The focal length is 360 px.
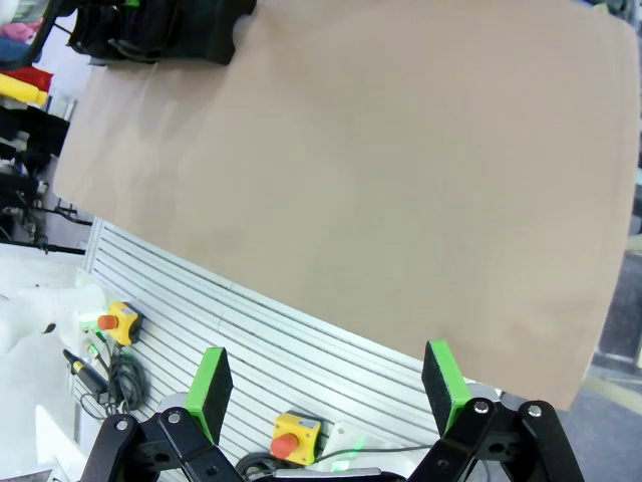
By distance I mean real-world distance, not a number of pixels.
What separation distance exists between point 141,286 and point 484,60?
0.837 m

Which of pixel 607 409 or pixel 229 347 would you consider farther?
pixel 607 409

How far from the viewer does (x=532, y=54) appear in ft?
1.339

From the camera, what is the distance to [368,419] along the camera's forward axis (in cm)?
58.3

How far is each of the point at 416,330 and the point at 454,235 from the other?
129 mm

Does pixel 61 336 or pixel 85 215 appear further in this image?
pixel 85 215

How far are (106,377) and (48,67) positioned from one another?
3.727 m

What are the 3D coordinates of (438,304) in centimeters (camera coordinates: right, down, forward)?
(14.8, 7.0, 43.8)

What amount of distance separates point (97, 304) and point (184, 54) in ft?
2.074

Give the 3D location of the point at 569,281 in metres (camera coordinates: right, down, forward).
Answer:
(0.308, 0.041, 0.379)

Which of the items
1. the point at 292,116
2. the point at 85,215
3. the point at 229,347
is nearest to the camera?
the point at 292,116

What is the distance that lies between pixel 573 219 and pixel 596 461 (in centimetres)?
131.4

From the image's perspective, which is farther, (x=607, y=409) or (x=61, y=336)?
(x=607, y=409)

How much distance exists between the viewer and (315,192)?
0.510 m

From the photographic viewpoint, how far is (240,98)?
57.4 cm

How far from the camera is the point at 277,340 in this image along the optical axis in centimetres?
65.9

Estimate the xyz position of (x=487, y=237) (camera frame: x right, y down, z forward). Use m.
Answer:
(0.207, -0.014, 0.423)

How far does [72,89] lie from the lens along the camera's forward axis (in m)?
2.393

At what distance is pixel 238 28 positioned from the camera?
0.591 m

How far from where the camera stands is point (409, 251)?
1.498 feet

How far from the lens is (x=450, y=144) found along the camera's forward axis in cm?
44.7

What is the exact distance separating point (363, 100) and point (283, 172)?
0.158 meters

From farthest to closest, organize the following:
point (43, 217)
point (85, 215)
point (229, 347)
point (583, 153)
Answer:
point (43, 217) → point (85, 215) → point (229, 347) → point (583, 153)
